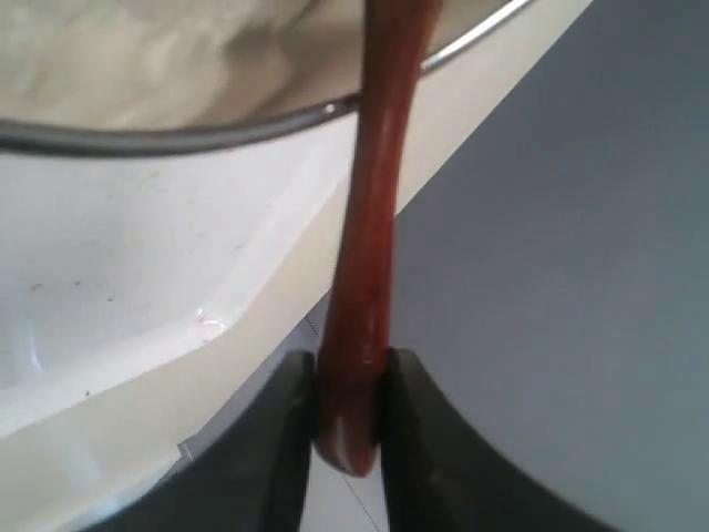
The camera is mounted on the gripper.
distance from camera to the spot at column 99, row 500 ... 25 inches.
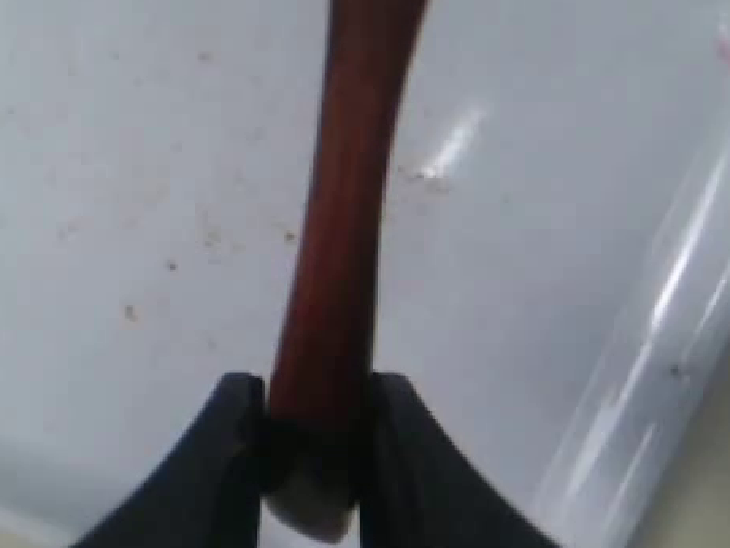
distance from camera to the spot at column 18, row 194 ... 7 inches.
